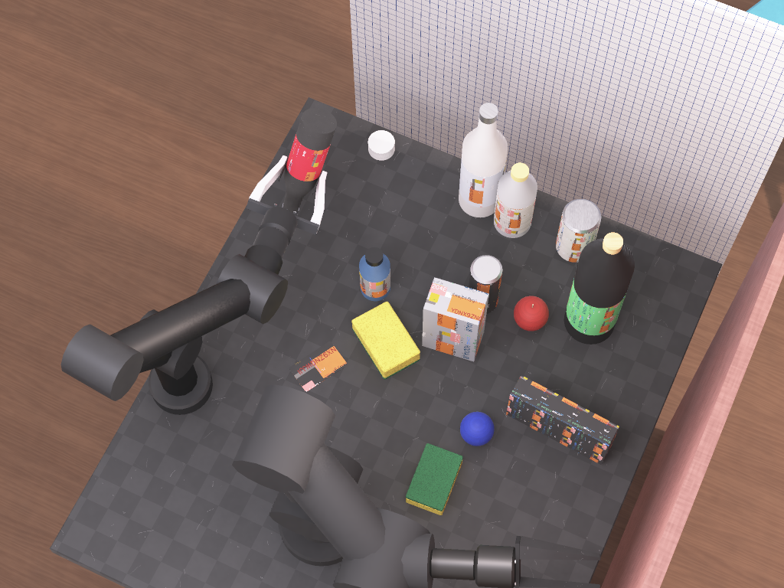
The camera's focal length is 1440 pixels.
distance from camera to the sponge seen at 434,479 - 2.34 m
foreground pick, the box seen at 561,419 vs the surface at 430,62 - The box seen at 561,419
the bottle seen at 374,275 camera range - 2.42 m
